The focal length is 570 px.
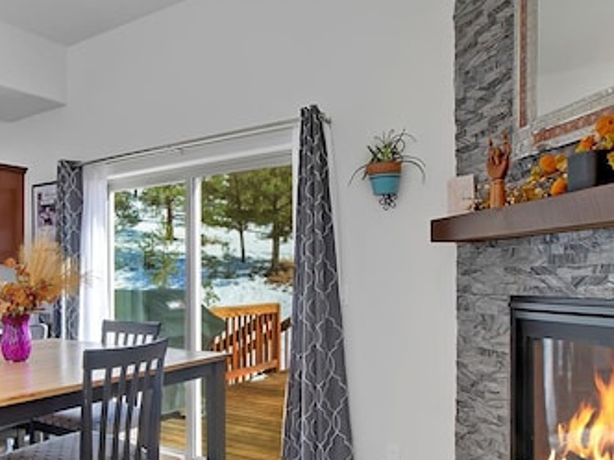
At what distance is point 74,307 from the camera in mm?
4042

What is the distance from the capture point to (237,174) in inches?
146

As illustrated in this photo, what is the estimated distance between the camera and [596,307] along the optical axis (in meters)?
2.12

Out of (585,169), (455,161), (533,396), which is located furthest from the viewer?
(455,161)

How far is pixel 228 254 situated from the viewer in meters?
3.76

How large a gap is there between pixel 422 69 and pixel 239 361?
2083 millimetres

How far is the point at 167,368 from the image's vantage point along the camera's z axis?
232cm

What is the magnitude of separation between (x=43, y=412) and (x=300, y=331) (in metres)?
1.45

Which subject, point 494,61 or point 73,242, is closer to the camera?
point 494,61

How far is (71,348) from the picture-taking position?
292cm

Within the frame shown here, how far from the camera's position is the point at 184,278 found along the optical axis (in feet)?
12.7

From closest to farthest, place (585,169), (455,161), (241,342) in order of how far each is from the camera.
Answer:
(585,169), (455,161), (241,342)

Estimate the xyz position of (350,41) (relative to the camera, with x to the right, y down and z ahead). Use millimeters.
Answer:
(211, -994, 3241)

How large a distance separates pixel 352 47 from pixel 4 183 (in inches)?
118

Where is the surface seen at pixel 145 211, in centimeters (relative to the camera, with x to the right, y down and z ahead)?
(-119, -13, 410)

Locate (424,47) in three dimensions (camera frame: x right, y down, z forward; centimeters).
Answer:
(56, -89, 304)

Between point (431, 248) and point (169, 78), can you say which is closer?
point (431, 248)

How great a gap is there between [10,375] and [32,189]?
284cm

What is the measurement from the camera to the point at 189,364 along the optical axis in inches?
95.6

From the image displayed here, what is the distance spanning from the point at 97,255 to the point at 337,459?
7.58 ft

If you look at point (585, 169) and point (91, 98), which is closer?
point (585, 169)

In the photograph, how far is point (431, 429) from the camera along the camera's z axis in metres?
2.87

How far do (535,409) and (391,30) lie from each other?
195cm
